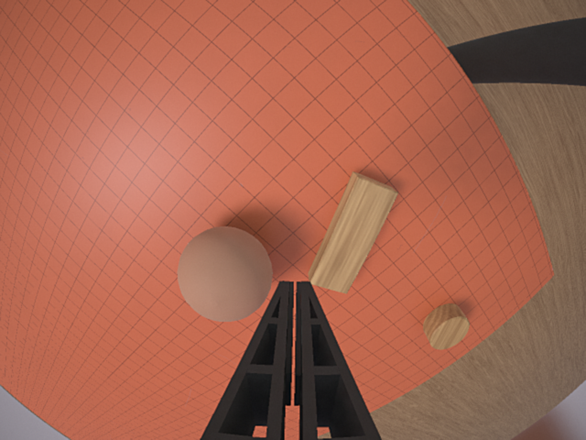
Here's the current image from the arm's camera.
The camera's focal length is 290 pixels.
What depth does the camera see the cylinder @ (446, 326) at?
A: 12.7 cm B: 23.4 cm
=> B
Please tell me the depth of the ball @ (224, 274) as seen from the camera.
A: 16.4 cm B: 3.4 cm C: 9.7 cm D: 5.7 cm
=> A
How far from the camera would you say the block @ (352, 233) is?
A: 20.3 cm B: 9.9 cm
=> A
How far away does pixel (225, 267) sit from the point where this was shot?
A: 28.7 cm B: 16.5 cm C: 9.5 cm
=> B
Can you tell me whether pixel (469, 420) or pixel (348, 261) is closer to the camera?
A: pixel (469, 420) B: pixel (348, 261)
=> B
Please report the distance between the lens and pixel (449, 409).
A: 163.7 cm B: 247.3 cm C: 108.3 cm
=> A
